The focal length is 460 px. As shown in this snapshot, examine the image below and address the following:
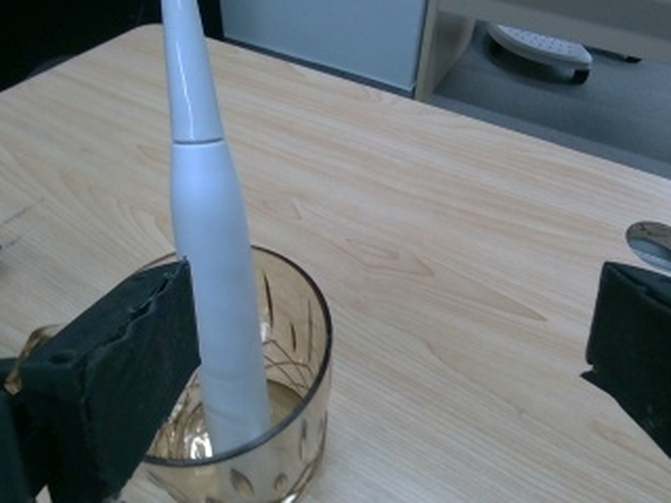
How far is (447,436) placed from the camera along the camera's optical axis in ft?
0.725

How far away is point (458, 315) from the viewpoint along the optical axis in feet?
0.879

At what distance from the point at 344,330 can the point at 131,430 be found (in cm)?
19.7

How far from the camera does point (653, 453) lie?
0.216 m

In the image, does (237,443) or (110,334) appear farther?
(237,443)

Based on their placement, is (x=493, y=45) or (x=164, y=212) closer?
(x=164, y=212)

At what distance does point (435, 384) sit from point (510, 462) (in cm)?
5.0

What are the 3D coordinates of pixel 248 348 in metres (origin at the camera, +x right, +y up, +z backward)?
(-0.030, -0.034, -0.159)

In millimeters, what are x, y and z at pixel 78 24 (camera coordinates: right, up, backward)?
(-799, 710, -1443)

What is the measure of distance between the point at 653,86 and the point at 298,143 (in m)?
1.829

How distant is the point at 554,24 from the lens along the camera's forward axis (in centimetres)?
115.1

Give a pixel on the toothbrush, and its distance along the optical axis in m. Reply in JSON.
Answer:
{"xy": [214, 229], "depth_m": 0.139}

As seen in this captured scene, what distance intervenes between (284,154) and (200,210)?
239 millimetres

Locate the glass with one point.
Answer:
[298,409]

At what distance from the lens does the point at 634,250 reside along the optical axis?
0.314m

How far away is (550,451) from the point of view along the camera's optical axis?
21.7 cm

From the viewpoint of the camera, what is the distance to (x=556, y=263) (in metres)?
0.296

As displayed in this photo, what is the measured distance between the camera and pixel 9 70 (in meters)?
1.335

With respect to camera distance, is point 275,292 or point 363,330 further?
point 363,330
